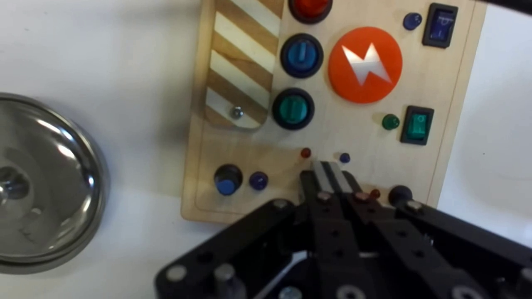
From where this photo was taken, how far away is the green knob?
about 0.160 m
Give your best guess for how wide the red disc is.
about 0.039 m
